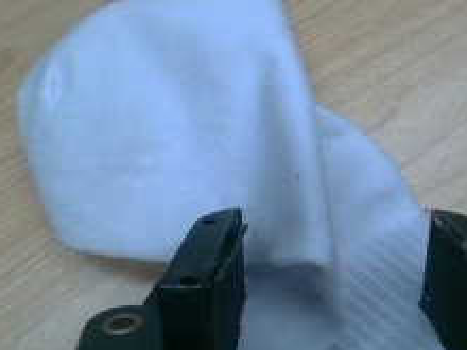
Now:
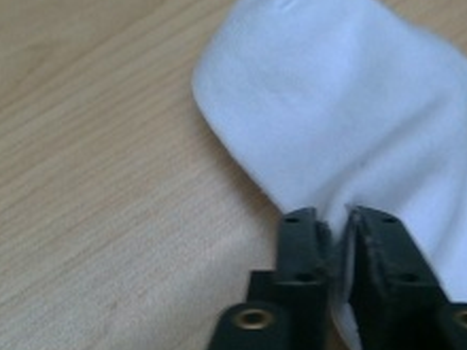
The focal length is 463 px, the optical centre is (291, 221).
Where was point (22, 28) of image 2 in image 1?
out of view
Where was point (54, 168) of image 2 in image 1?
out of view
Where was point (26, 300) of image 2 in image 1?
[324, 87]
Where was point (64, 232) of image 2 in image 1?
[348, 42]
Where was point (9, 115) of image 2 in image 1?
out of view
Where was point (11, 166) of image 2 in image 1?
out of view
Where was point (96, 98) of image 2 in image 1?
out of view
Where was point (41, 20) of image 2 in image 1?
out of view
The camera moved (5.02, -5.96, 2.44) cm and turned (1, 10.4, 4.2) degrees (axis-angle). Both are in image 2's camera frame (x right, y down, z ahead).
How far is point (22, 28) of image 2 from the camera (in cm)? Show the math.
Same point in image 1: out of view, so can't triangulate
Depth ≈ 15.8 cm
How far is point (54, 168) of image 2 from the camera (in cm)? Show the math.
Same point in image 1: out of view, so can't triangulate
Depth ≈ 13.6 cm
